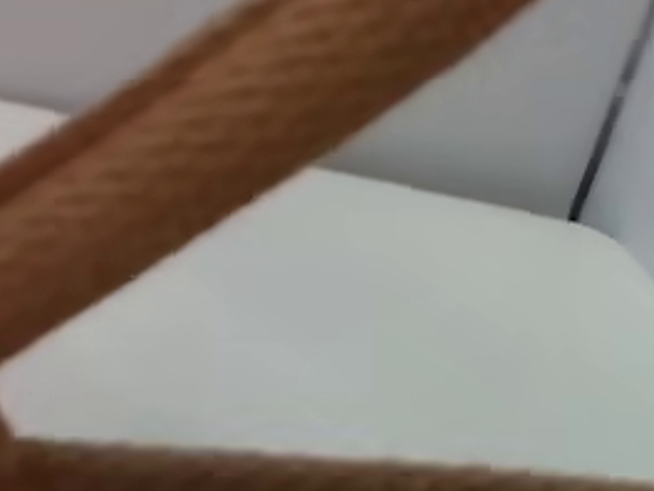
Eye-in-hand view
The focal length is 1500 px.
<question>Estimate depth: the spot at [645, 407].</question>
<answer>0.629 m</answer>
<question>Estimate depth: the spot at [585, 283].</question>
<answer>0.746 m</answer>
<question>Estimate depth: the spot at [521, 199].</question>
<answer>0.845 m</answer>
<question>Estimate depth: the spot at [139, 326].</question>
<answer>0.581 m</answer>
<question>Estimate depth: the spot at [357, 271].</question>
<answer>0.687 m</answer>
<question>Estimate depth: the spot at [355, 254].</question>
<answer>0.706 m</answer>
